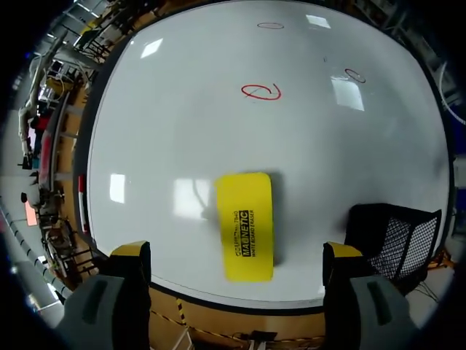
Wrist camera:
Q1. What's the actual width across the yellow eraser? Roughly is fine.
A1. approx. 5 centimetres

